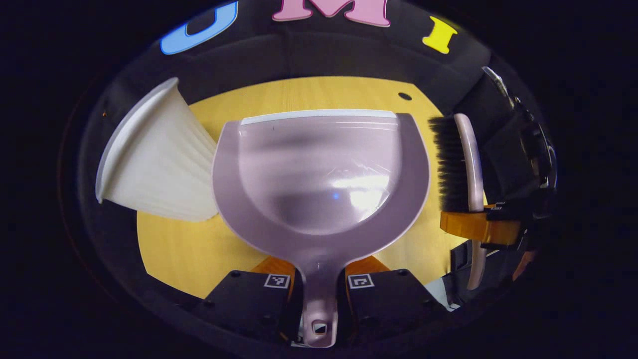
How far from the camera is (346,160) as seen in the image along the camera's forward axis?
155 mm

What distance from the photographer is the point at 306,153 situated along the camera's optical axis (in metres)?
0.157

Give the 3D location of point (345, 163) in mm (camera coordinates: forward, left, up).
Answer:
(155, -27, 19)

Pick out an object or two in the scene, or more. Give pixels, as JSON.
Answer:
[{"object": "yellow wooden desktop", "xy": [174, 250]}, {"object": "pale lilac plastic dustpan", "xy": [321, 174]}, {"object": "small broom", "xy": [455, 164]}, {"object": "garbage bin", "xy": [157, 159]}]

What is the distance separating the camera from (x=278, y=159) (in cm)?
15.8

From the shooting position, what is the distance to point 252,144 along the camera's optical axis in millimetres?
156

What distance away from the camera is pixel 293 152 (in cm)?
15.7

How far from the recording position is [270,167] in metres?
0.157

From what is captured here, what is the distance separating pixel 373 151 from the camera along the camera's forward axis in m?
0.154

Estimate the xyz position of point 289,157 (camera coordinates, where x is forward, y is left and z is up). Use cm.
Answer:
(15.7, 3.0, 2.7)

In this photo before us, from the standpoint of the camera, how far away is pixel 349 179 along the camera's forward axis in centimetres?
15.3
